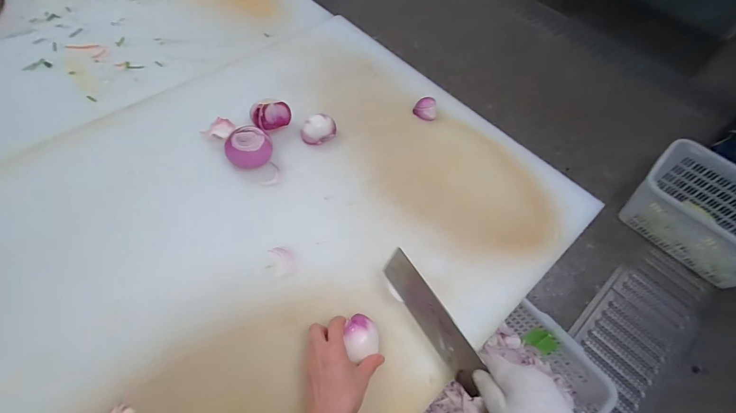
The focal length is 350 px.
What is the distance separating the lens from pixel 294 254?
1.935 feet

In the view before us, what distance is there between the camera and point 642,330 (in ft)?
4.38

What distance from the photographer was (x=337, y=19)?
0.89 m

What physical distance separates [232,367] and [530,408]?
1.280 feet

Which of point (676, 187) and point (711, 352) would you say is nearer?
point (711, 352)

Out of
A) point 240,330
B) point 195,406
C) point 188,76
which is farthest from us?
point 188,76

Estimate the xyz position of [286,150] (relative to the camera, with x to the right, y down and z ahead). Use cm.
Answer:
(-15.8, -10.8, 68.3)

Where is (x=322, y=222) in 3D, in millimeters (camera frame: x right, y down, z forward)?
(-81, 28, 620)

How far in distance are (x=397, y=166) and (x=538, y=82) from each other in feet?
4.84

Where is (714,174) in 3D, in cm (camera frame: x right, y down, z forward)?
(141.5, -13.1, 143.7)

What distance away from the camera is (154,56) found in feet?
2.71

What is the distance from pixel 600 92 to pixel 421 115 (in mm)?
1352

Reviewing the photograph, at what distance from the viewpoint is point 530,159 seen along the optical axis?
70.1 centimetres

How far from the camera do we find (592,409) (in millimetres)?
851

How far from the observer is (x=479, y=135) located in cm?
73.3

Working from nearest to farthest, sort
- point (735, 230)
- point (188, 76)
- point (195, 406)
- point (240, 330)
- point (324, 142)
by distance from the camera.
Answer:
point (195, 406) → point (240, 330) → point (324, 142) → point (188, 76) → point (735, 230)

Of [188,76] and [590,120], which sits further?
[590,120]

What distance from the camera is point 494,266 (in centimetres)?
61.3

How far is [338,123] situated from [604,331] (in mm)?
1287

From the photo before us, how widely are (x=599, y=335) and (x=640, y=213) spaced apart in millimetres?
559

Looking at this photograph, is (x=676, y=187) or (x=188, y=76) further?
(x=676, y=187)

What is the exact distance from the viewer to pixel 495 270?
0.61m

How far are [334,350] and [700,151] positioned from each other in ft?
5.65
